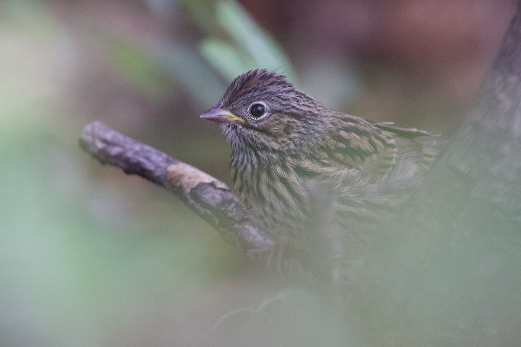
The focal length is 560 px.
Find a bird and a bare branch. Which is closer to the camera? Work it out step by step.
Bird: pixel (315, 160), depth ~ 16.3 cm
Bare branch: pixel (179, 184), depth ~ 18.7 cm
Depths: 16.3 < 18.7
Closer to the camera: bird
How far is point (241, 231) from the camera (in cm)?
18.1
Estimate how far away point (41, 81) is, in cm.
16.7
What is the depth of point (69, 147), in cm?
17.4
